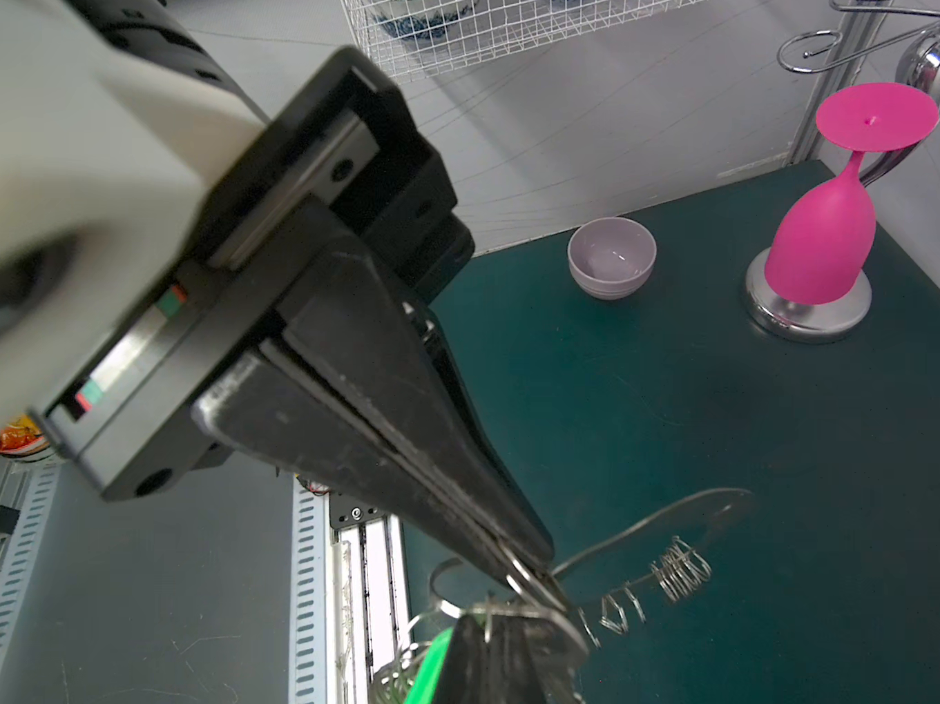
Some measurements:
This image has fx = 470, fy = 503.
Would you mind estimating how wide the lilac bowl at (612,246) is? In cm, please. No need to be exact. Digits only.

12

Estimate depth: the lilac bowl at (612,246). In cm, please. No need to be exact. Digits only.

71

